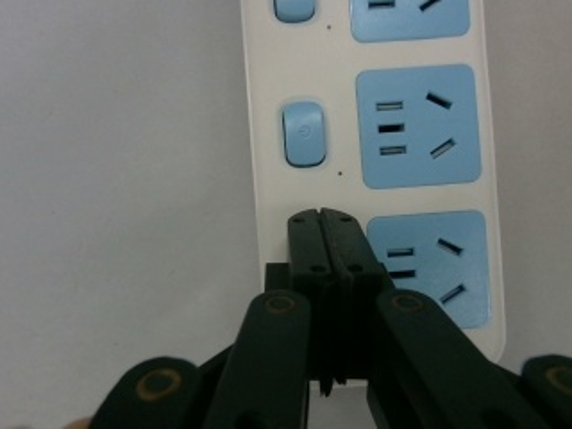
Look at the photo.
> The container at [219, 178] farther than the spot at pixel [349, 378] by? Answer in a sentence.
No container in view, so I can't say.
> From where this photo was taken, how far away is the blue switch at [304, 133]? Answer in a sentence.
The range from the camera to the blue switch at [304, 133] is 112 mm.
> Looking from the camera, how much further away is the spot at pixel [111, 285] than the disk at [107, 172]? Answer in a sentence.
I can't find the disk in this picture.
